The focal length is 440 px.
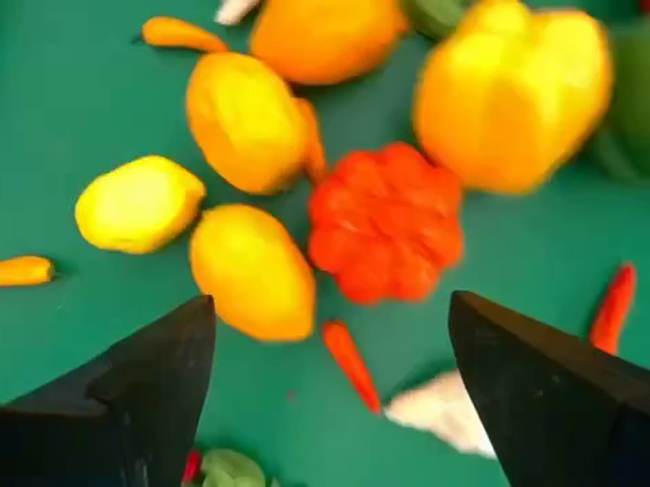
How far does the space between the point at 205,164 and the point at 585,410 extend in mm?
235

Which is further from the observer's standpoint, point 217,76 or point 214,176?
point 214,176

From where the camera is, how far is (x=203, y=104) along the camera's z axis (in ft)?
0.679

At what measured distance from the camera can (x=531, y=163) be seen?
0.209 meters

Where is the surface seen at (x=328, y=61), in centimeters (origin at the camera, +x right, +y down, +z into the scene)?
(0.1, -9.3, 22.4)

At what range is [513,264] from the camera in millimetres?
273

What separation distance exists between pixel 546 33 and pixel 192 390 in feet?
0.641

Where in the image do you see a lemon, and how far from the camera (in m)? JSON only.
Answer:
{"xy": [252, 268], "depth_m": 0.213}

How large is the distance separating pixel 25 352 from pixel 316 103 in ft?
0.793

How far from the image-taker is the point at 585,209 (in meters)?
0.274

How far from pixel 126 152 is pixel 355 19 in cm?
15.3

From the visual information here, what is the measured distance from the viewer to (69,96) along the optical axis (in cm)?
25.6

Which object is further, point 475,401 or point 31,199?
point 31,199

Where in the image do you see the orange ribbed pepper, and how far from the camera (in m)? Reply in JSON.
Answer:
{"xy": [387, 219], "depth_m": 0.213}

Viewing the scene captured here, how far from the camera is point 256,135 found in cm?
20.9

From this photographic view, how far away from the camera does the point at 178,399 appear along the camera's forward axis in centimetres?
7.9

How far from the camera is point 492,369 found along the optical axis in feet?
0.297

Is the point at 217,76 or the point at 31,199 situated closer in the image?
the point at 217,76

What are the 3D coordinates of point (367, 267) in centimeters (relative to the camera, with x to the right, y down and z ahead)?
(2.0, 1.1, 21.7)
